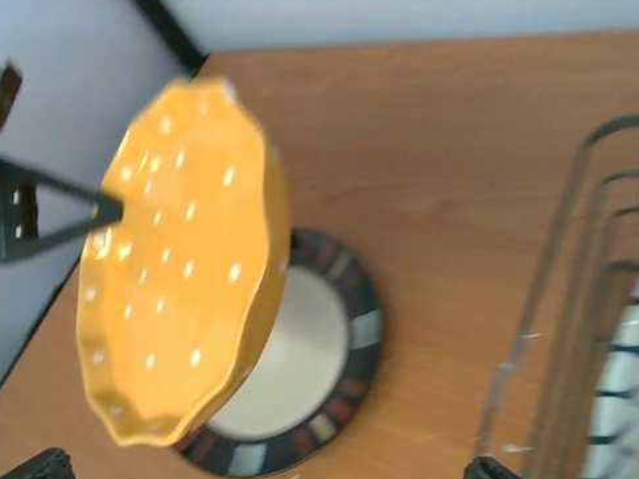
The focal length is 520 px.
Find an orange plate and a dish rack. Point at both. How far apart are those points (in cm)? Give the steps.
Orange plate: at (178, 301), depth ≈ 27.5 cm
Dish rack: at (622, 195), depth ≈ 36.8 cm
Gap in the image plane ≈ 31.3 cm
Depth gap = 36.8 − 27.5 = 9.3 cm
Straight-line distance = √(gap in the image plane² + depth gap²) = √(31.3² + 9.3²) = 32.7 cm
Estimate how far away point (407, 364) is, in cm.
39.1
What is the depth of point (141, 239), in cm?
31.9
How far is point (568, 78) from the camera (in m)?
0.433
